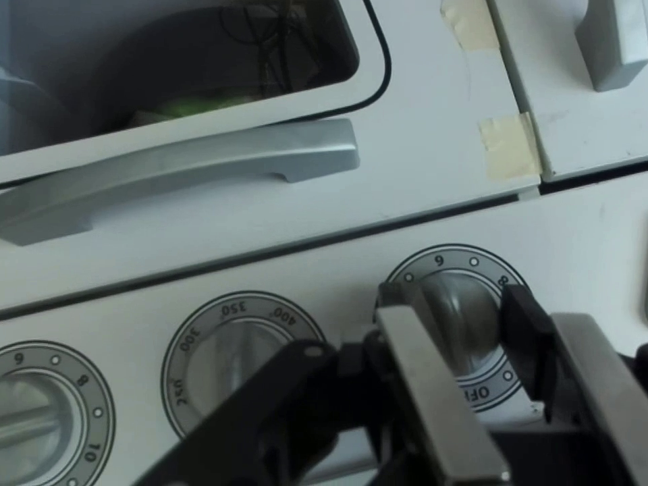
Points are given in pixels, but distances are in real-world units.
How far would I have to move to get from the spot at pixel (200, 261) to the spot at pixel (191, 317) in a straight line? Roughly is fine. approximately 20 mm
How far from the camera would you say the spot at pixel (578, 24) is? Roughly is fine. approximately 178 mm
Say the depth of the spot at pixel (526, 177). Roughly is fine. approximately 173 mm
